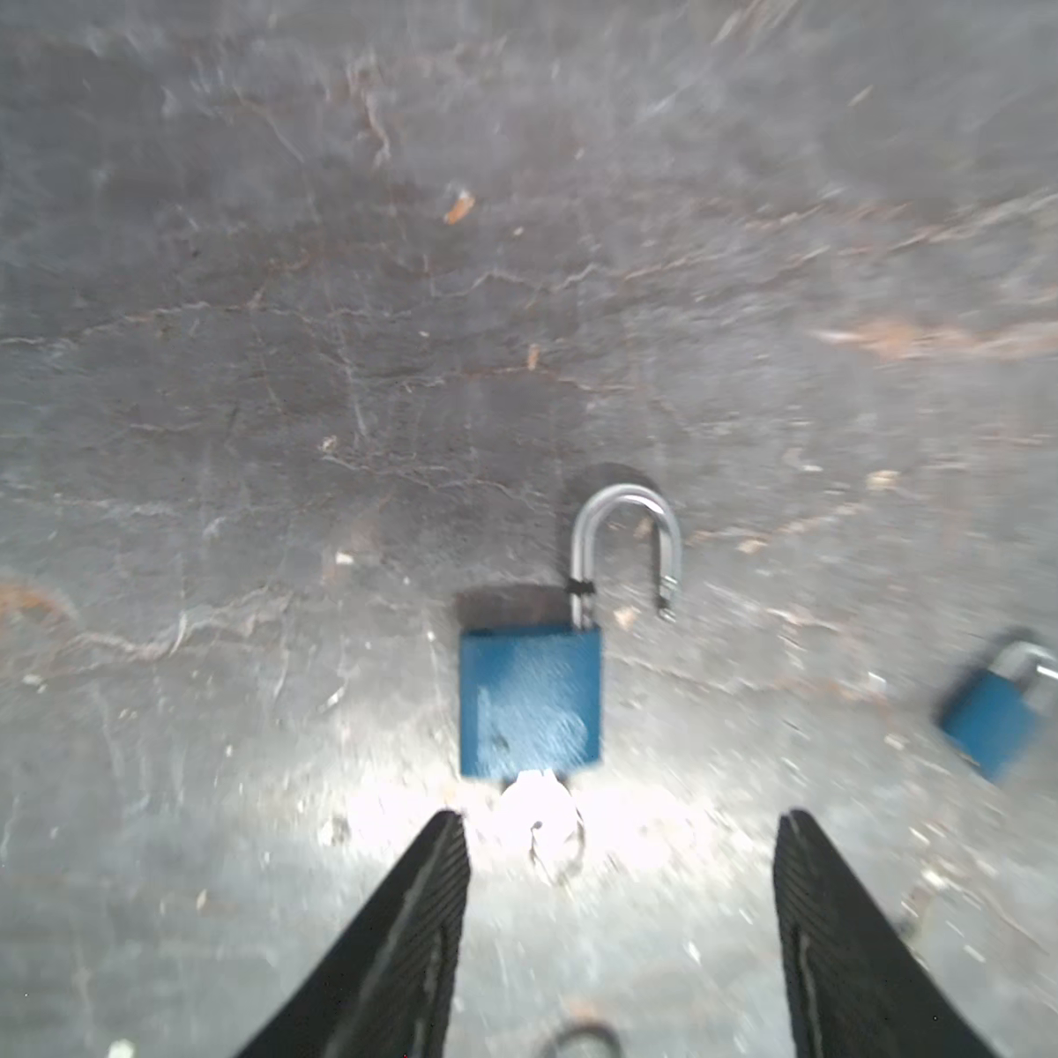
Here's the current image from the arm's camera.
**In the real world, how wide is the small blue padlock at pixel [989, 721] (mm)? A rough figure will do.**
25 mm

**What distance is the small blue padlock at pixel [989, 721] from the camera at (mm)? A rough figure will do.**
186 mm

